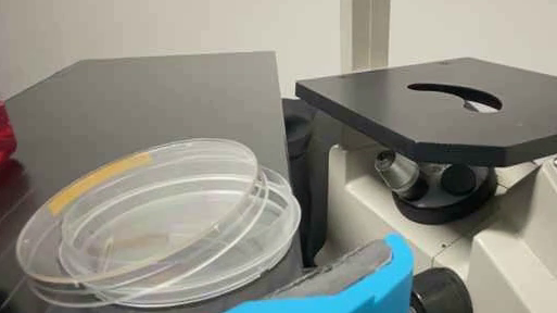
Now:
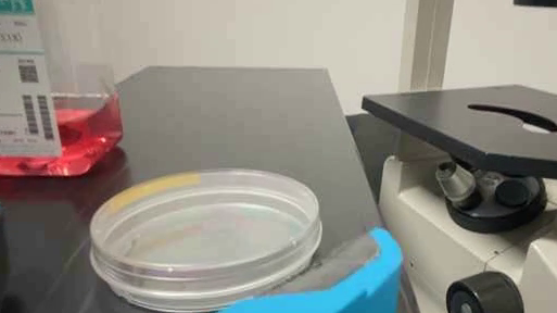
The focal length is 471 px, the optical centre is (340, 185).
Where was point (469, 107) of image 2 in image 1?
[409, 87]
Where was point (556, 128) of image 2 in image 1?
[499, 106]
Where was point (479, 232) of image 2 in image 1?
[426, 223]
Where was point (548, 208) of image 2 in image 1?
[498, 192]
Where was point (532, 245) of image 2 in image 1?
[476, 238]
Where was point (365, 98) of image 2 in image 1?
[298, 83]
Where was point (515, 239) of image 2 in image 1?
[463, 230]
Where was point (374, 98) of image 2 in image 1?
[307, 83]
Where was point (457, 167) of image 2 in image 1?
[397, 156]
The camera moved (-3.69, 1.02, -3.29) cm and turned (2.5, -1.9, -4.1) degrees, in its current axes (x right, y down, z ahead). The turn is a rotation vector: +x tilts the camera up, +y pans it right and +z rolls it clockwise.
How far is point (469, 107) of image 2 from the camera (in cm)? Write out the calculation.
Match in image 1: (409, 87)
Lens distortion: small
With the camera's turn undone = (409, 87) rotated by (-2.5, 1.9, 4.1) degrees = (431, 113)
Disparity in x = 431 - 469 = -38 px
Pixels from centre = 431 - 340 = 91 px
Depth = (focal length * move right - pixels from centre * move ahead) / disparity = (471 * (-3.69) - 91 * (-3.29)) / (-38) = (-1737.99 - (-299.39)) / (-38) = -1438.6 / (-38) = 37.9 cm
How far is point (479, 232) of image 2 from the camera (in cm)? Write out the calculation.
Match in image 1: (426, 223)
Lens distortion: small
With the camera's turn undone = (426, 223) rotated by (-2.5, 1.9, 4.1) degrees = (439, 251)
Disparity in x = 439 - 479 = -40 px
Pixels from centre = 439 - 340 = 99 px
Depth = (focal length * move right - pixels from centre * move ahead) / disparity = (471 * (-3.69) - 99 * (-3.29)) / (-40) = (-1737.99 - (-325.71)) / (-40) = -1412.28 / (-40) = 35.3 cm
